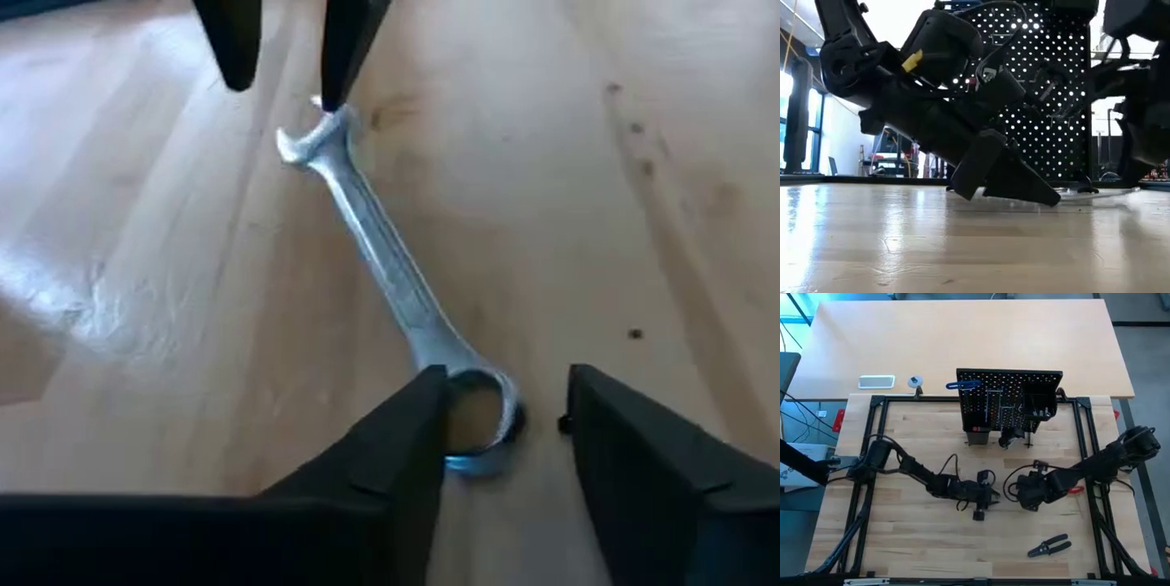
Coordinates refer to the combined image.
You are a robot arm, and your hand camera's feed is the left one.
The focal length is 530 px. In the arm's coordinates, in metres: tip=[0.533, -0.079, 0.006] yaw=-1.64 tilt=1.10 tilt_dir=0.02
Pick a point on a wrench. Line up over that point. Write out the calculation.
Wrench: pixel (382, 259)
Going straight down, the gripper lands at: (519, 410)
Offset right in the image ~ -0.036 m
Offset up in the image ~ 0.051 m
Image right, in the arm's axes = (cos(yaw), sin(yaw)) = (cos(-1.64), sin(-1.64)) = (-0.069, -0.998)
Image up, in the arm's axes = (-sin(yaw), cos(yaw)) = (0.998, -0.069)
Move = offset right * image right + offset up * image up = -0.036 * (-0.069, -0.998) + 0.051 * (0.998, -0.069) = (0.053, 0.032) m
New position = tip + move = (0.533, -0.079) + (0.053, 0.032) = (0.586, -0.047) m
Length of the move = sqrt(0.053**2 + 0.032**2) = 0.062 m
Already lined up (within 0.02 m)? 0.062 >= 0.02, so no
